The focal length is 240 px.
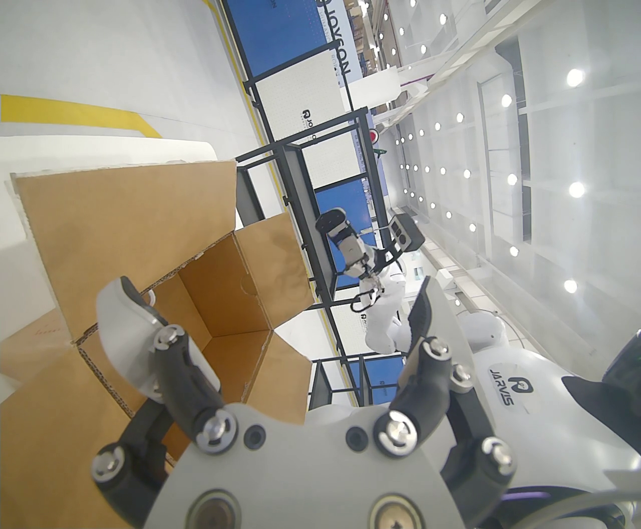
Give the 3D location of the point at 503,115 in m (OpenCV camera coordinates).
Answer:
(3.268, -2.535, 3.738)

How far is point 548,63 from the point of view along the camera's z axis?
112.33 inches

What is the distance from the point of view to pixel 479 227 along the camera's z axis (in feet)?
15.983

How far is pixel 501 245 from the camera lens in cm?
449.2

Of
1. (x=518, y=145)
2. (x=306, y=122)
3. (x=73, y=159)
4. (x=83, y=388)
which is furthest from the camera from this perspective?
(x=518, y=145)

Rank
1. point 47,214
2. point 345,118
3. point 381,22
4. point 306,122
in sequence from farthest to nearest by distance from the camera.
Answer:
point 381,22, point 306,122, point 345,118, point 47,214

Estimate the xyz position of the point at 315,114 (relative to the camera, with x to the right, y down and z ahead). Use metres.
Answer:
(0.104, -1.741, 2.668)

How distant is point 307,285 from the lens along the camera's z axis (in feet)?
1.795

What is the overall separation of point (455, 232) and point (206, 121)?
5674mm

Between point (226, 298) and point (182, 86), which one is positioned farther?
point (182, 86)

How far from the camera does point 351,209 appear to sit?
2990 mm

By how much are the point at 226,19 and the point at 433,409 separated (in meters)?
3.856

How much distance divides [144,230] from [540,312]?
18.320ft

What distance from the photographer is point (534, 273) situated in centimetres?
402.8

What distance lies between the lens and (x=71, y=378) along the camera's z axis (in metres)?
0.159

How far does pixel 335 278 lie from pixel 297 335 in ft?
4.655

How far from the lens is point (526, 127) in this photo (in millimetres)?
3476

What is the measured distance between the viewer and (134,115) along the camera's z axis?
3.878 feet

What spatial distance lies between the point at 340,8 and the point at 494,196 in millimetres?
3994

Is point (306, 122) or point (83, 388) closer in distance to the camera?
point (83, 388)

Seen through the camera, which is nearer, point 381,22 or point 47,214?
point 47,214

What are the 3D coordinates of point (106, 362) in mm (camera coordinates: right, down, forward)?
(-166, 78, 190)

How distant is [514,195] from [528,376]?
505.7cm
